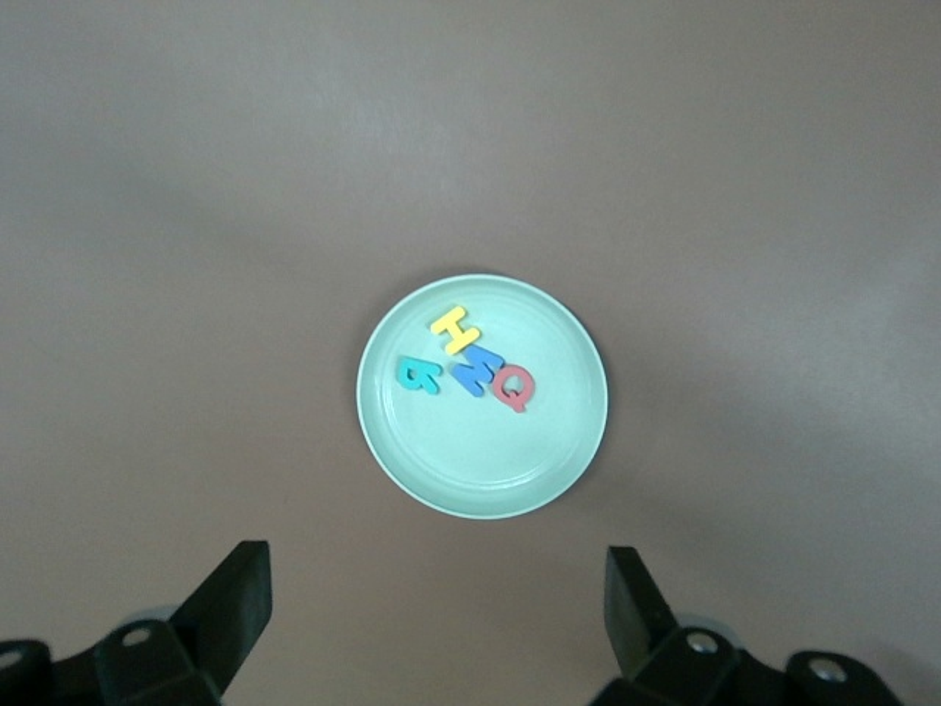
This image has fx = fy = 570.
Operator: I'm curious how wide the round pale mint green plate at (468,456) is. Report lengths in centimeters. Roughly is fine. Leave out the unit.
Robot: 20
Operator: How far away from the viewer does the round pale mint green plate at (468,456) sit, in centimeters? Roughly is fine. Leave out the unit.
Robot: 48
